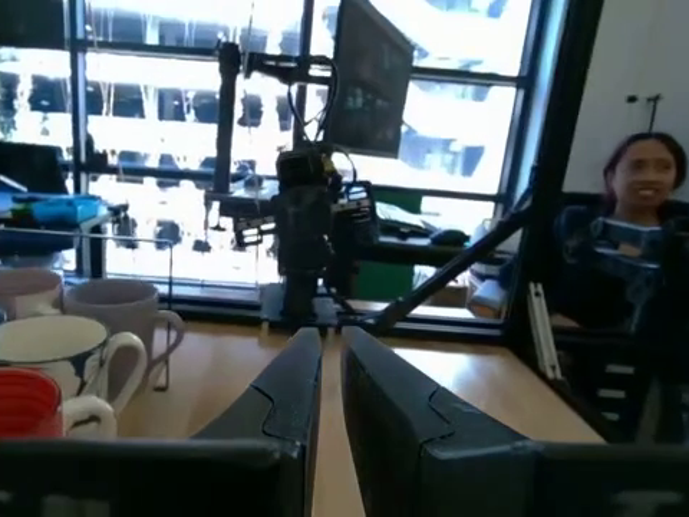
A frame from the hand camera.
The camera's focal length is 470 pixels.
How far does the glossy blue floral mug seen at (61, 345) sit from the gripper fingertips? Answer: 0.264 m
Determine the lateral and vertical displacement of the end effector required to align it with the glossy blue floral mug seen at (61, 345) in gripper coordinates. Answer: 0.163 m left, 0.105 m down
